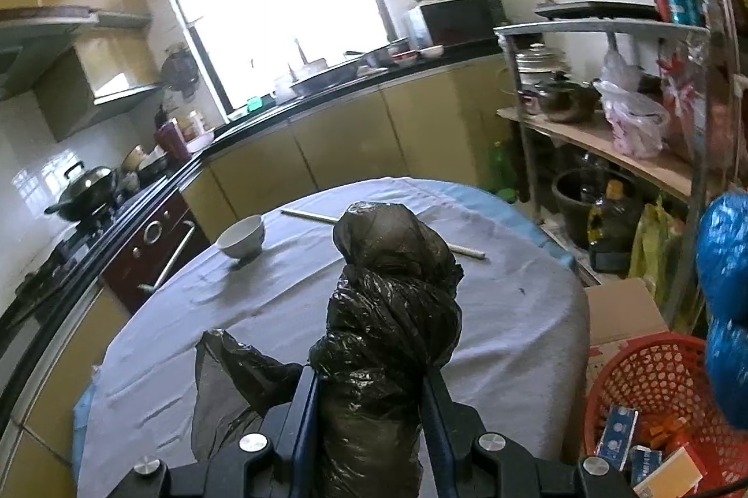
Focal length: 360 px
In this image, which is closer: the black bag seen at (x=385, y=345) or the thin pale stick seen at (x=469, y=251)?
The black bag, I think.
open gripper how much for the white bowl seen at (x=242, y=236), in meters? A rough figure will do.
Somewhere near 0.10 meters.
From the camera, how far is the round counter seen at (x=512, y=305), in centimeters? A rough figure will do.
Somewhere near 38 centimeters.
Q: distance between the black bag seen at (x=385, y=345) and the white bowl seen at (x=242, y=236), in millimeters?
Roughly 680 millimeters in a straight line.
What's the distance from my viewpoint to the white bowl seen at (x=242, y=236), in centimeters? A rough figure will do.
The depth is 72 centimeters.
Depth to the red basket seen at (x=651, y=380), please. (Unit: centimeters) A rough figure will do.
Close to 34 centimeters.
